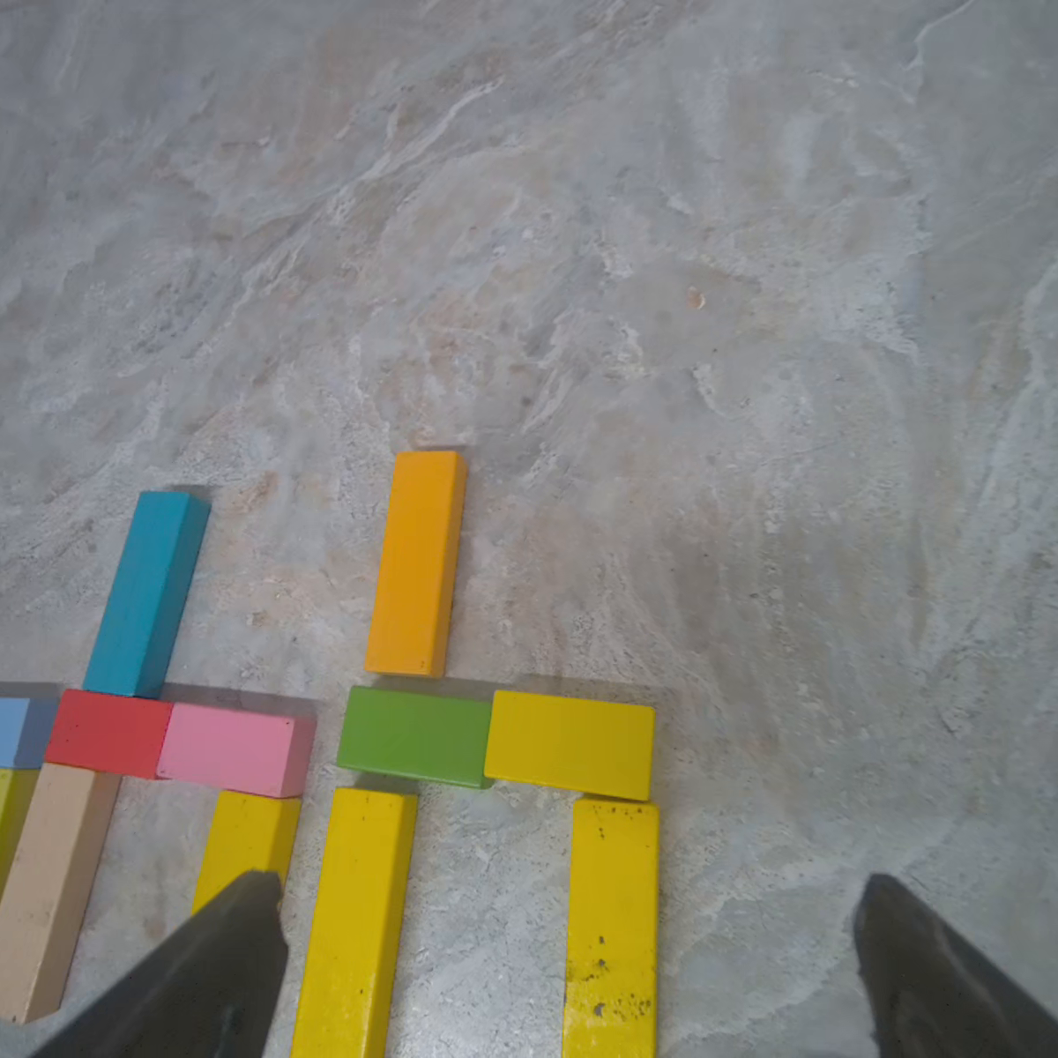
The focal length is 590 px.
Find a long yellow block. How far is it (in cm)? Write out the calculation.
Position in the image: (614, 846)
Opposite edges: (568, 928), (656, 930)
Span in the image = √((656 - 568)² + (930 - 928)²) = 88 px
Physical span ≈ 3.0 cm
Depth = focal length · physical span / span in the image = 590 · 3.0 / 88 = 20.1 cm
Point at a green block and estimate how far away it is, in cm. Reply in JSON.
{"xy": [413, 736], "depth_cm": 22.9}
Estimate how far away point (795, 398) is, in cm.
24.6
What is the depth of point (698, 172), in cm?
28.7
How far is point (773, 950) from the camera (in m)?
0.198
